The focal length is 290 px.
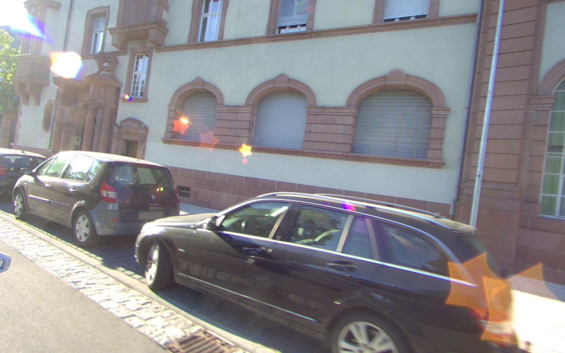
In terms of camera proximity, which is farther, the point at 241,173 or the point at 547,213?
the point at 241,173

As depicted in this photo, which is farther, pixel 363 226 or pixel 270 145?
pixel 270 145

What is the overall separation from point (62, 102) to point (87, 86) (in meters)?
1.72

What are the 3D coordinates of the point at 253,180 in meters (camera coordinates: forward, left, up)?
(11.01, 1.16, 0.16)

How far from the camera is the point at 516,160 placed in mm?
7159

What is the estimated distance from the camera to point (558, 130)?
7.36 m

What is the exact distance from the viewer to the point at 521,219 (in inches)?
280

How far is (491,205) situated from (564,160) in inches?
81.4

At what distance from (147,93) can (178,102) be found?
76.6 inches

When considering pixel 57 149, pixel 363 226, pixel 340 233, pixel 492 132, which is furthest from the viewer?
pixel 57 149

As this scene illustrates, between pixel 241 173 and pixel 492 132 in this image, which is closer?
pixel 492 132

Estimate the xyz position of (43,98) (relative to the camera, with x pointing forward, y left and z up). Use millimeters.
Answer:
(17627, 14602, 5045)

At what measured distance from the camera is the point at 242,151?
37.1ft

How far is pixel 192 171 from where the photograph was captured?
12.3m

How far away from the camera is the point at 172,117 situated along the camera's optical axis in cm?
1299

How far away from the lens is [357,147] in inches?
387

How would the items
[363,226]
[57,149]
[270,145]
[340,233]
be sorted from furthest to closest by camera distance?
1. [57,149]
2. [270,145]
3. [340,233]
4. [363,226]

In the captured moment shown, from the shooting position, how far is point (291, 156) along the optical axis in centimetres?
1045

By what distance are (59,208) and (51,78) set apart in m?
16.7

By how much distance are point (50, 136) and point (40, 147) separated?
1285 mm

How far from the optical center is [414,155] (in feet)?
29.8

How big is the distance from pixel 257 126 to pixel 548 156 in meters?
8.96

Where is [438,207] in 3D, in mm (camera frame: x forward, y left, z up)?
(8367, -4457, -641)
